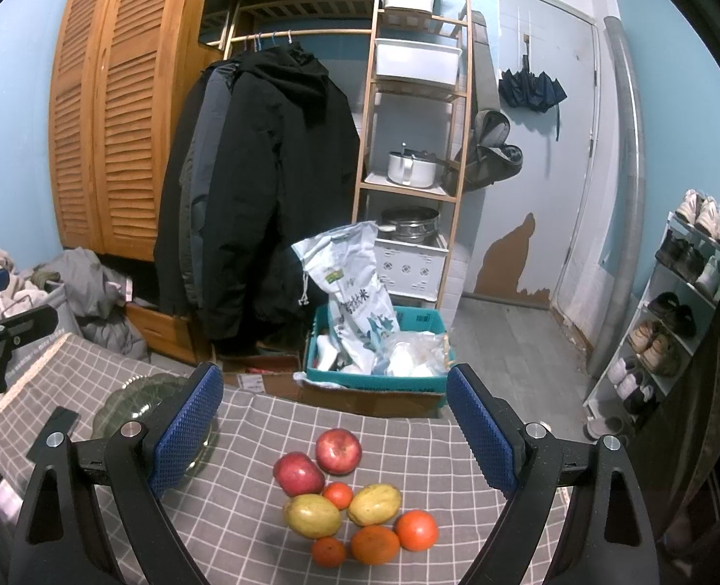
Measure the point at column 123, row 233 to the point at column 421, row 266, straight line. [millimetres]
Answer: Straight line: 969 mm.
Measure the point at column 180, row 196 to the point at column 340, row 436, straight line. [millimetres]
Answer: Straight line: 643 mm.
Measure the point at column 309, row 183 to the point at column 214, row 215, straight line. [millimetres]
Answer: Straight line: 237 mm.
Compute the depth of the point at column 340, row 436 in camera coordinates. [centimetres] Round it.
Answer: 41 cm from the camera.
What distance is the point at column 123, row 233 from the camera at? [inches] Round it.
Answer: That's 30 in.
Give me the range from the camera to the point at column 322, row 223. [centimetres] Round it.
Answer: 74 cm.
